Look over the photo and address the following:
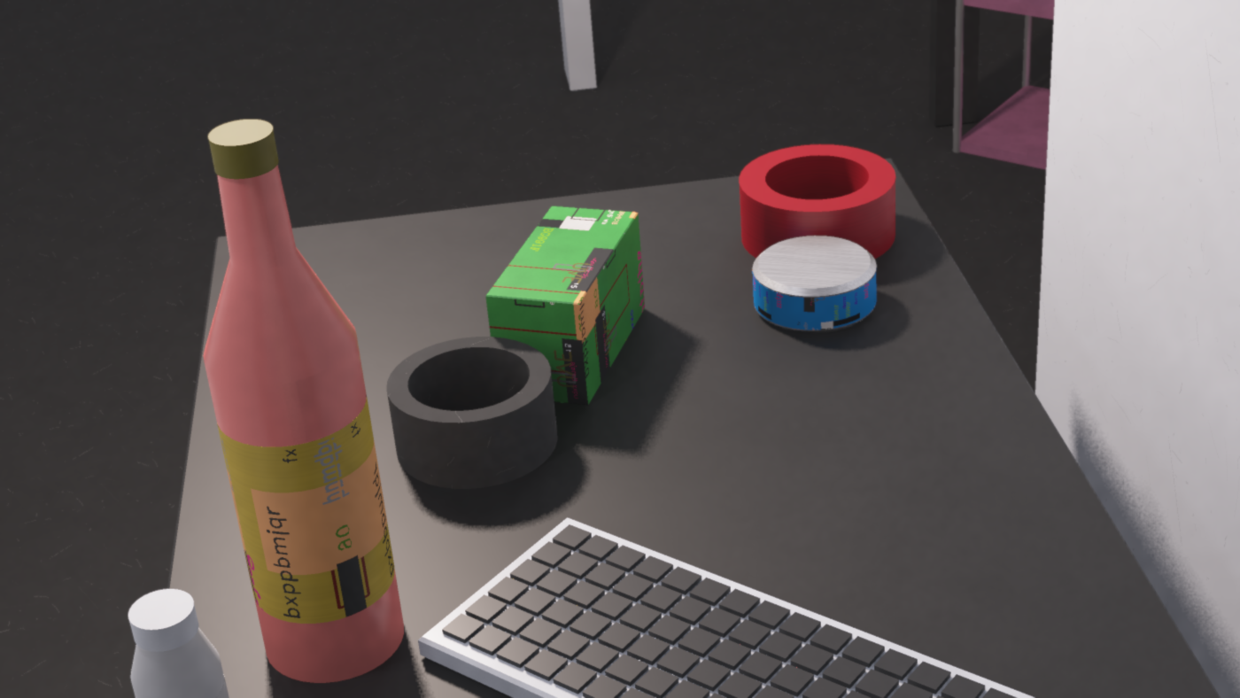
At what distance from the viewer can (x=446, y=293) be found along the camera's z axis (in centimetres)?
136.0

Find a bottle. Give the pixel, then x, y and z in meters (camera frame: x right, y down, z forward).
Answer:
[296, 434], at (-0.158, 0.042, 0.915)

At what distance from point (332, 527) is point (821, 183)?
1.960ft

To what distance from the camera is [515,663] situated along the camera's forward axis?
0.972 metres

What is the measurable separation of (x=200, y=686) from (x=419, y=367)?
346 mm

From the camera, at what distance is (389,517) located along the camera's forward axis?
1121 millimetres

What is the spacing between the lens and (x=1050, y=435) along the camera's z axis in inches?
45.16

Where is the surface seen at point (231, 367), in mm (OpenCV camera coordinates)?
(-187, 9, 903)

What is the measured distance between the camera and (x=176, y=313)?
2.666 meters

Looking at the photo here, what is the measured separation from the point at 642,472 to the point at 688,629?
0.174m

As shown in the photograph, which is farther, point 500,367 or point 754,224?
point 754,224

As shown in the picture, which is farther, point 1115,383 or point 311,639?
point 1115,383

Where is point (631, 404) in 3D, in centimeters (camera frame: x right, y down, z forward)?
(0.8, 3.6, 121.2)

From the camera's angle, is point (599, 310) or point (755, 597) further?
point (599, 310)

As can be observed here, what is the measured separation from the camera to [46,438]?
7.870 ft

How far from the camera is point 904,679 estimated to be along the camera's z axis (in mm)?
942

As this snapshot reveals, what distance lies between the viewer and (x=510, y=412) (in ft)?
3.686

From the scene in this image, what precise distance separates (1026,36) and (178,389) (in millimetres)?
1491
